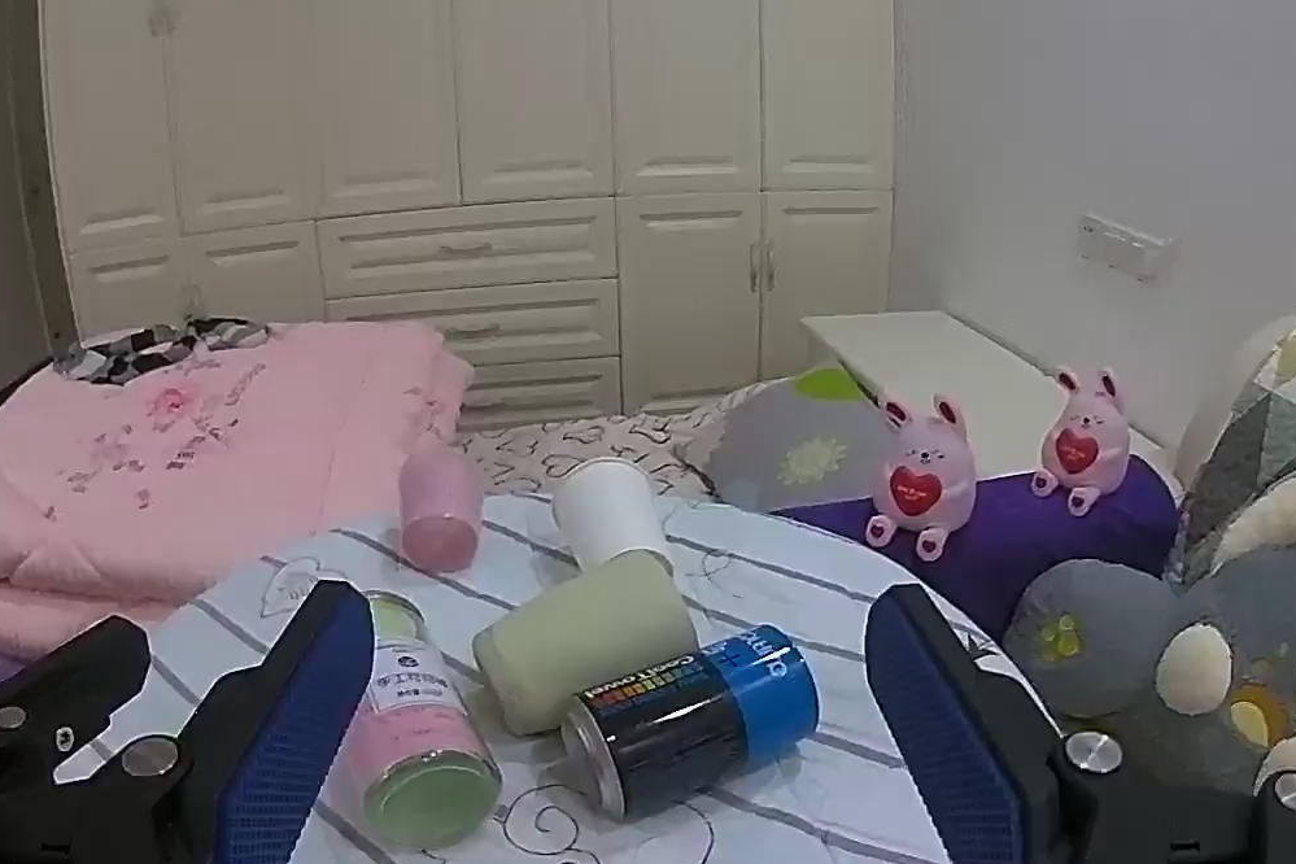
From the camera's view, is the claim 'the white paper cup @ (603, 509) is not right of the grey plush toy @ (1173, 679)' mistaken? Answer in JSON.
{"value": "no"}
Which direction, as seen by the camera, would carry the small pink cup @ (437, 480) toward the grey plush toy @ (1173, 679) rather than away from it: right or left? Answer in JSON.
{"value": "right"}
